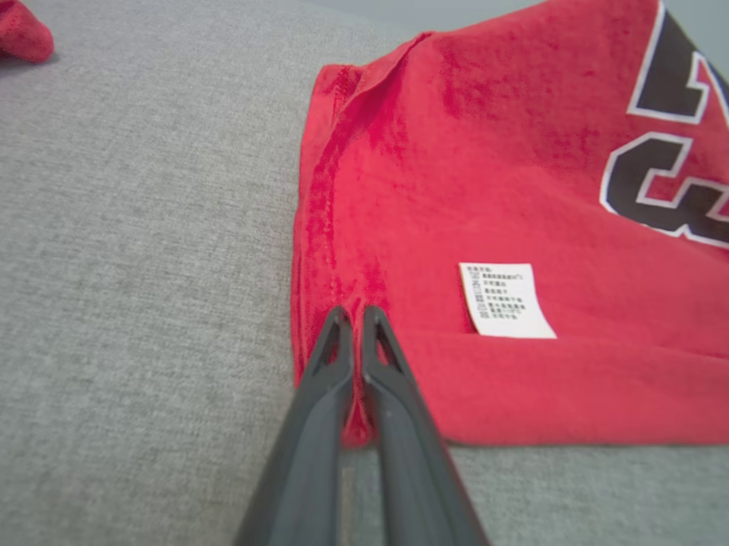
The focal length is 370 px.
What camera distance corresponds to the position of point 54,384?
0.295 ft

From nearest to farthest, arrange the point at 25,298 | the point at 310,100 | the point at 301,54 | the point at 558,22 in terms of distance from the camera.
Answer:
the point at 25,298 < the point at 558,22 < the point at 310,100 < the point at 301,54

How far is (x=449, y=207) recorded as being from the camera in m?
0.155

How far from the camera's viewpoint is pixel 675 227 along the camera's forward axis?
0.169 meters

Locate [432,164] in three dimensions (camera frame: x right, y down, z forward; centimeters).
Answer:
(2.9, -4.7, 16.0)

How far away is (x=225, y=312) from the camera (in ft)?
0.356

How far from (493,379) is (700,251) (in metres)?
0.126

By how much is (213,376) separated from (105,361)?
28 millimetres

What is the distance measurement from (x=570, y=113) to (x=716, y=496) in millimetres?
152

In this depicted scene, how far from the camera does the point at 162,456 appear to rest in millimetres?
86

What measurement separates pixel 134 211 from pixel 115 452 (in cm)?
7.6

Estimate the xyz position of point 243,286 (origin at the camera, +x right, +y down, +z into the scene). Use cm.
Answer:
(-3.7, 0.4, 11.5)

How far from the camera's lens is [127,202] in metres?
0.125

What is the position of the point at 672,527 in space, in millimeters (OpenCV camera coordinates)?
(89, 74, 99)

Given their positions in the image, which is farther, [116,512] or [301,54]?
[301,54]

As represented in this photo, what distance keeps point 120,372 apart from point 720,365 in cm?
19.0

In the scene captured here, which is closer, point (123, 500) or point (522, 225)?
point (123, 500)

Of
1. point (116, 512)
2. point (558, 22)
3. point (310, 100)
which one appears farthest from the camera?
point (310, 100)

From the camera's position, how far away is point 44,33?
0.529ft

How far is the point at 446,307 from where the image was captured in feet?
0.418

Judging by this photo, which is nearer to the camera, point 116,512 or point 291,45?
point 116,512

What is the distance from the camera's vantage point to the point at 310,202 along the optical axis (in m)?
0.136

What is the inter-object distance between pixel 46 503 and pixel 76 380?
1.11 inches
